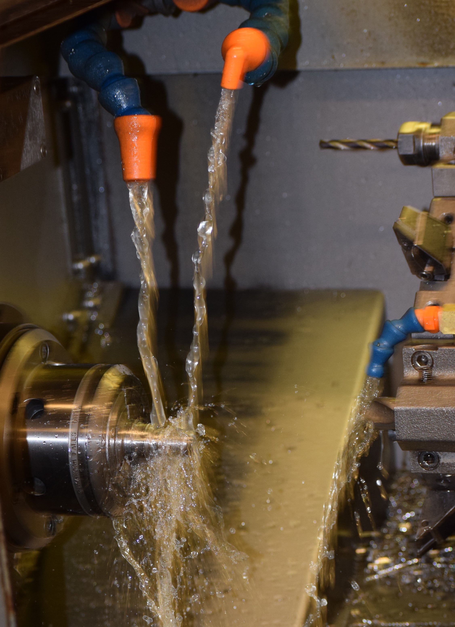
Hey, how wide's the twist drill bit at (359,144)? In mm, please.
approx. 7 mm
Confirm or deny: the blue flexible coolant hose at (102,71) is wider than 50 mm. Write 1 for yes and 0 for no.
0
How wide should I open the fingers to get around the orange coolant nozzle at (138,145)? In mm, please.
approx. 23 mm
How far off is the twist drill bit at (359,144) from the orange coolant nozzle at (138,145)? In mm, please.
approx. 192 mm
